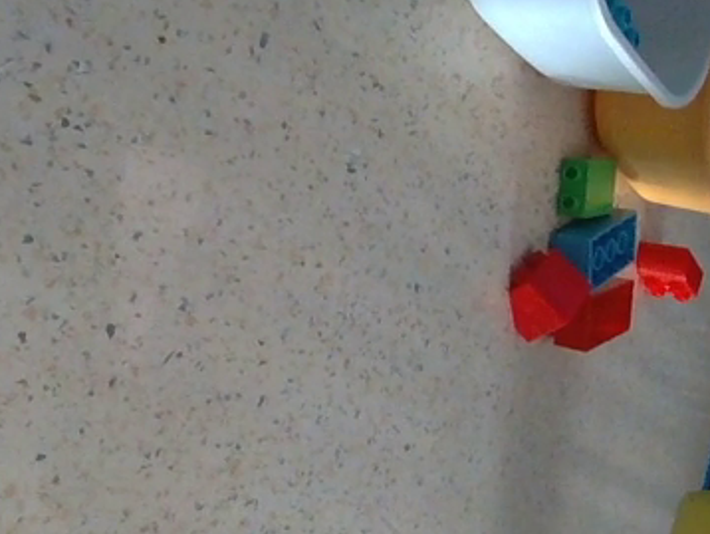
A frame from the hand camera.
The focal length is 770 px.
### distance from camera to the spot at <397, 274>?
329 mm, roughly.

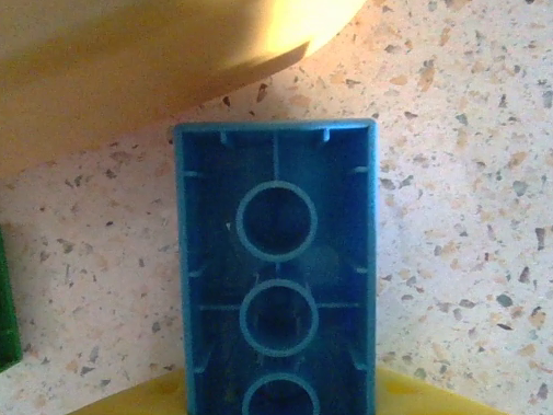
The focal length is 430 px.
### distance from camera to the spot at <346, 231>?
82 mm, roughly.

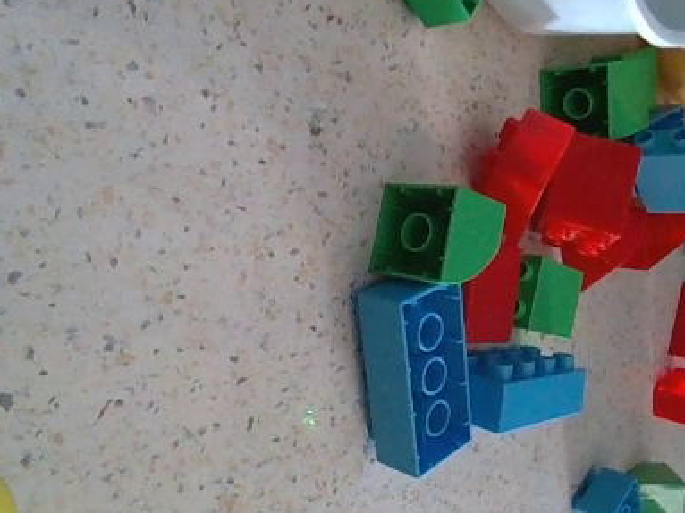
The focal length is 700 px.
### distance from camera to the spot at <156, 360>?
186 mm, roughly.

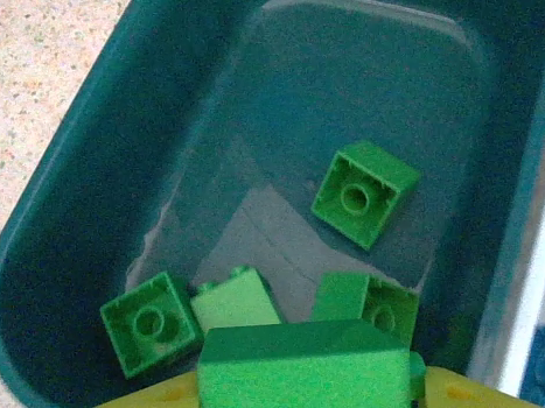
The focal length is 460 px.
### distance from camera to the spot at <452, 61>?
228 mm, roughly.

